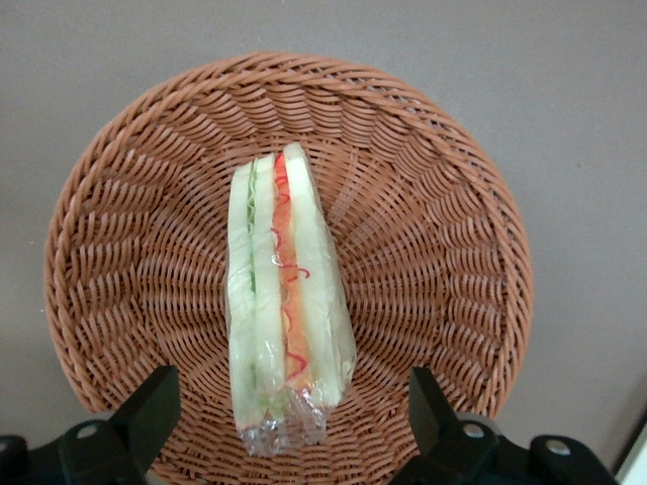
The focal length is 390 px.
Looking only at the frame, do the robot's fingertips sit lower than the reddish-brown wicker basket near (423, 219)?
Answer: Yes
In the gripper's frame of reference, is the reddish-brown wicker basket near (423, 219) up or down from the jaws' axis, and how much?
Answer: Up: 5.4 cm
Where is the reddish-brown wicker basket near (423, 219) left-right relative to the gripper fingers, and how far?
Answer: Right: 7.8 cm
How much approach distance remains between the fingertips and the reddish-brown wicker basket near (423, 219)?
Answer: 11.1 cm
